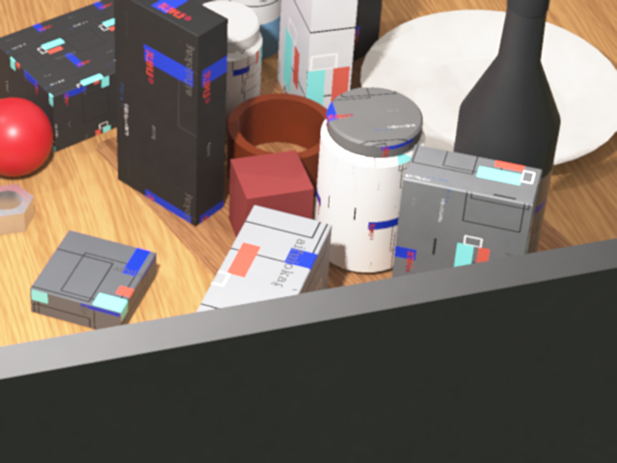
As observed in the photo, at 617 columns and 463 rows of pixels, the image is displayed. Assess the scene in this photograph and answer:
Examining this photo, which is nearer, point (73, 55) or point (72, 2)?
point (73, 55)

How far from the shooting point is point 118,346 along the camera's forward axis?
2.621 ft

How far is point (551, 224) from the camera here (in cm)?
150.3

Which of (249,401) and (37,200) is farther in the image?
(37,200)

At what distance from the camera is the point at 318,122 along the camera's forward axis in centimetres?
153.1

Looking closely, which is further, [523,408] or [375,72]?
[375,72]

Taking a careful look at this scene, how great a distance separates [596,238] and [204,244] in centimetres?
33.1

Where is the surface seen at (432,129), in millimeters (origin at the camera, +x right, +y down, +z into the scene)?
(111, -91, 1585)

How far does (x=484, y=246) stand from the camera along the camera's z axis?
1.269 metres

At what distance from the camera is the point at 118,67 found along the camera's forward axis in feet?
4.709

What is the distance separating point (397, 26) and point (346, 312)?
0.924 meters

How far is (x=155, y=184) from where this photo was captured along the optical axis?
1.482 m

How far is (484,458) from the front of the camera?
925 millimetres

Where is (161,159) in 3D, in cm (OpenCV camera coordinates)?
(-12.2, -5.9, 145.9)

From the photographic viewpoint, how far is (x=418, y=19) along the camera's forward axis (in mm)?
1681

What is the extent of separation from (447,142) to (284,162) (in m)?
0.192

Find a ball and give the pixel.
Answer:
(23, 137)

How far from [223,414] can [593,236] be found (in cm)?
71.6
